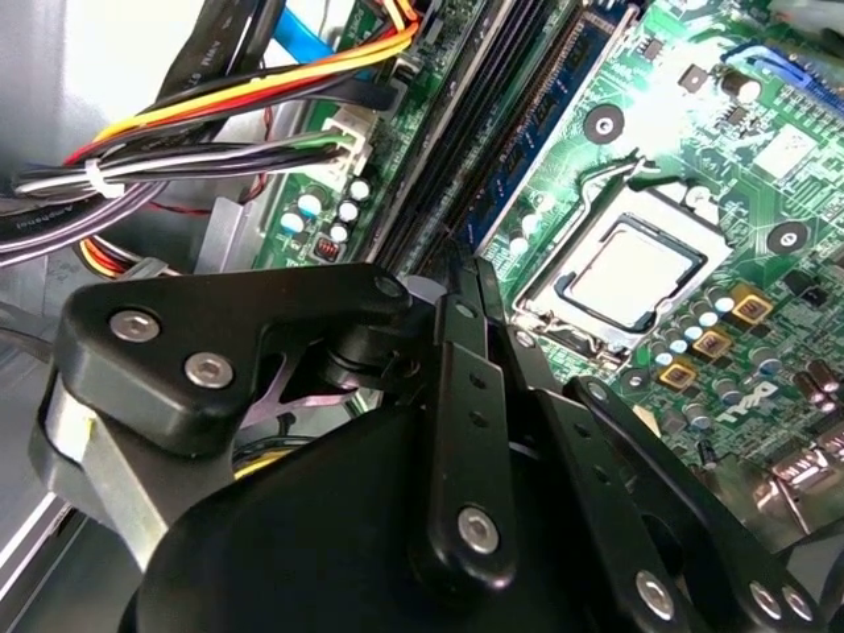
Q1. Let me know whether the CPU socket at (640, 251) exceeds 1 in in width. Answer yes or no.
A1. yes

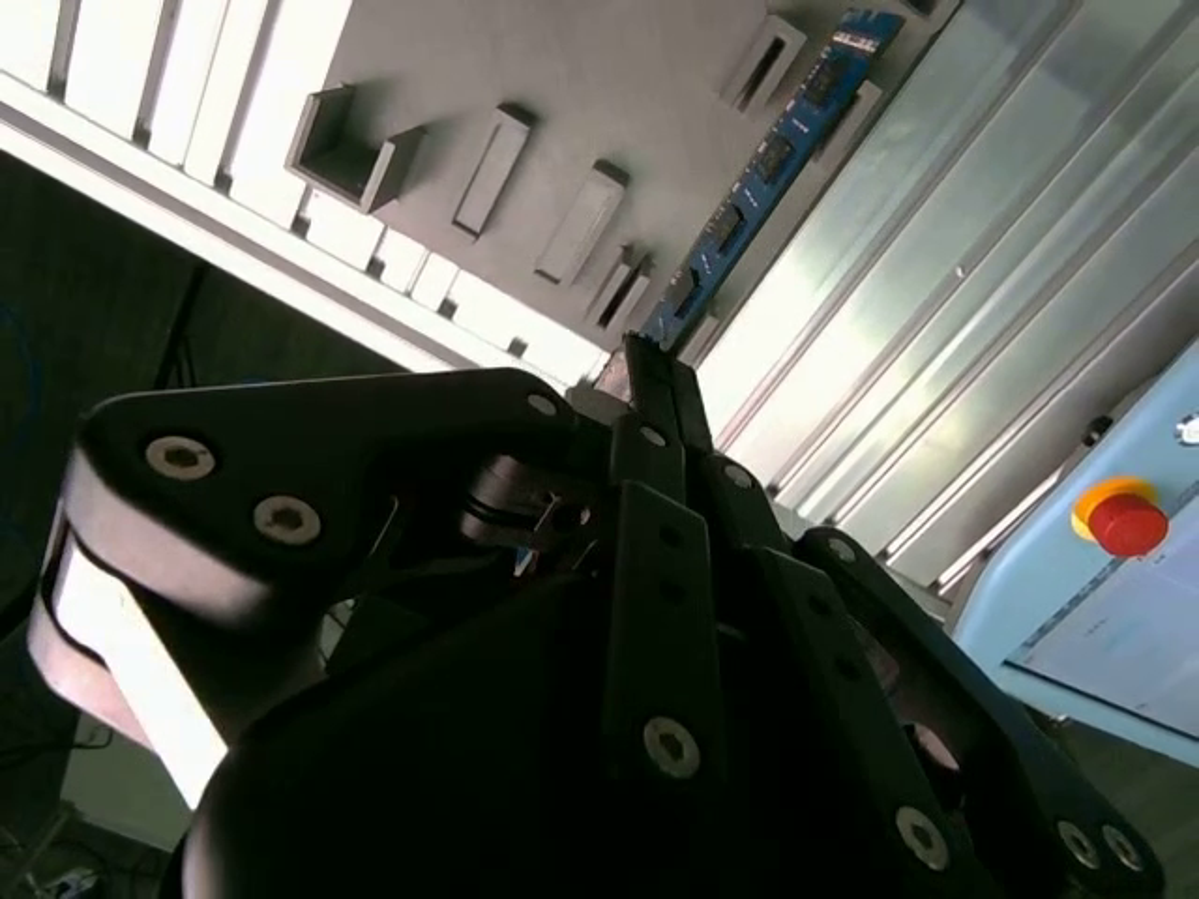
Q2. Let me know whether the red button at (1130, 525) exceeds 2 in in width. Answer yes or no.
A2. no

